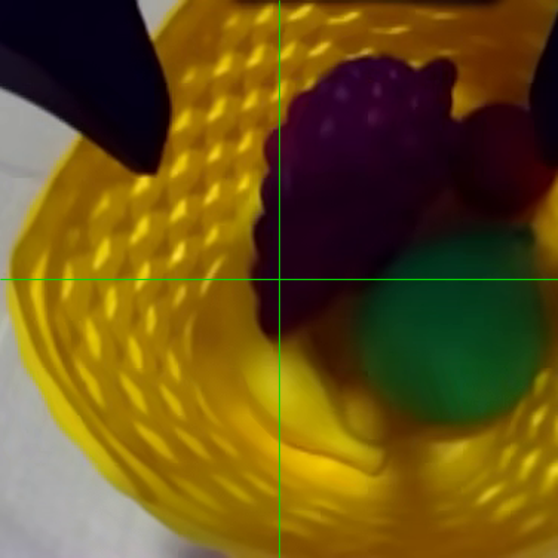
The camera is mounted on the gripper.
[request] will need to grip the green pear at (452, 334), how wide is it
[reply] Just about 6.2 cm.
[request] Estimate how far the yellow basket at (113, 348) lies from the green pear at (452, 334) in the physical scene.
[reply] I'd say 11.4 cm.
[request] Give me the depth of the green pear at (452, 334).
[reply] Around 17.2 cm.
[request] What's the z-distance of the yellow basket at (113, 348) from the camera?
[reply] Roughly 19.0 cm.
